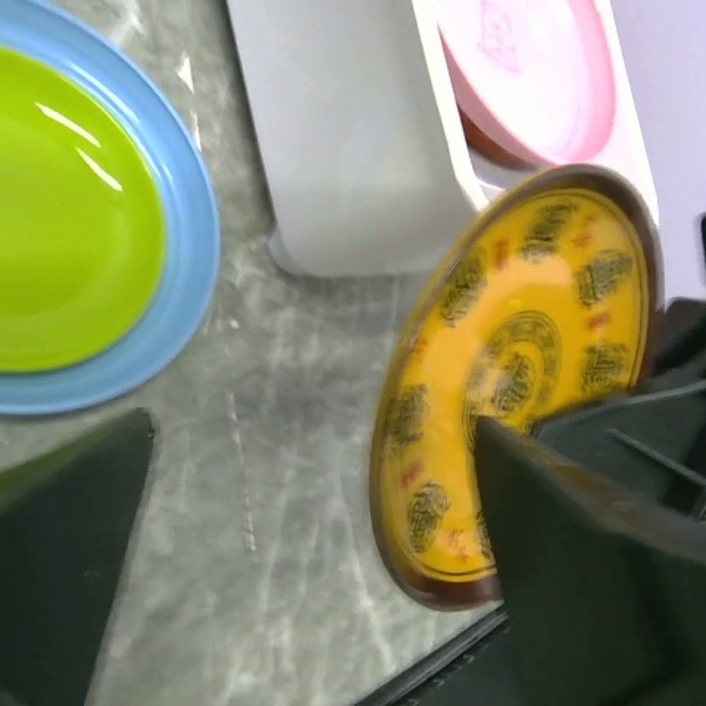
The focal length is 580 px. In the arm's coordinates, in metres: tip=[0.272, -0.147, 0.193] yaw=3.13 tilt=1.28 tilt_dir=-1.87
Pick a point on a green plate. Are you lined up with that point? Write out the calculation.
Green plate: pixel (18, 228)
Going straight down, the gripper lands at: (69, 467)
Gap right in the picture ≈ -0.041 m
Gap up in the picture ≈ 0.107 m
Picture right, in the arm's axes = (cos(yaw), sin(yaw)) = (cos(3.13), sin(3.13)) = (-1.000, 0.012)
Picture up, in the arm's axes = (-sin(yaw), cos(yaw)) = (-0.012, -1.000)
Move = gap right × picture right + gap up × picture up = -0.041 × (-1.000, 0.012) + 0.107 × (-0.012, -1.000) = (0.040, -0.107) m
Goal = tip + move = (0.272, -0.147) + (0.040, -0.107) = (0.312, -0.254) m
Distance to move = √(0.040² + (-0.107)²) = 0.114 m
Lined up (within 0.02 m)? 0.114 ≥ 0.02, so no
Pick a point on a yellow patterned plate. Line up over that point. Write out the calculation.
Yellow patterned plate: pixel (531, 322)
Going straight down, the gripper lands at: (69, 467)
Gap right in the picture ≈ 0.085 m
Gap up in the picture ≈ 0.045 m
Picture right, in the arm's axes = (cos(yaw), sin(yaw)) = (cos(3.13), sin(3.13)) = (-1.000, 0.012)
Picture up, in the arm's axes = (-sin(yaw), cos(yaw)) = (-0.012, -1.000)
Move = gap right × picture right + gap up × picture up = 0.085 × (-1.000, 0.012) + 0.045 × (-0.012, -1.000) = (-0.086, -0.044) m
Goal = tip + move = (0.272, -0.147) + (-0.086, -0.044) = (0.186, -0.191) m
Distance to move = √((-0.086)² + (-0.044)²) = 0.097 m
Lined up already (within 0.02 m)? 0.097 ≥ 0.02, so no
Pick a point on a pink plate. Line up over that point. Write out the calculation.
Pink plate: pixel (531, 69)
Going straight down, the gripper lands at: (69, 467)
Gap right in the picture ≈ 0.199 m
Gap up in the picture ≈ 0.256 m
Picture right, in the arm's axes = (cos(yaw), sin(yaw)) = (cos(3.13), sin(3.13)) = (-1.000, 0.012)
Picture up, in the arm's axes = (-sin(yaw), cos(yaw)) = (-0.012, -1.000)
Move = gap right × picture right + gap up × picture up = 0.199 × (-1.000, 0.012) + 0.256 × (-0.012, -1.000) = (-0.202, -0.254) m
Goal = tip + move = (0.272, -0.147) + (-0.202, -0.254) = (0.070, -0.401) m
Distance to move = √((-0.202)² + (-0.254)²) = 0.325 m
Lined up already (within 0.02 m)? 0.325 ≥ 0.02, so no
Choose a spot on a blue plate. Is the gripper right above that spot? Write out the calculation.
Blue plate: pixel (34, 28)
Going straight down, the gripper lands at: (69, 467)
Gap right in the picture ≈ -0.052 m
Gap up in the picture ≈ 0.210 m
Picture right, in the arm's axes = (cos(yaw), sin(yaw)) = (cos(3.13), sin(3.13)) = (-1.000, 0.012)
Picture up, in the arm's axes = (-sin(yaw), cos(yaw)) = (-0.012, -1.000)
Move = gap right × picture right + gap up × picture up = -0.052 × (-1.000, 0.012) + 0.210 × (-0.012, -1.000) = (0.049, -0.211) m
Goal = tip + move = (0.272, -0.147) + (0.049, -0.211) = (0.321, -0.358) m
Distance to move = √(0.049² + (-0.211)²) = 0.217 m
Lined up (within 0.02 m)? 0.217 ≥ 0.02, so no
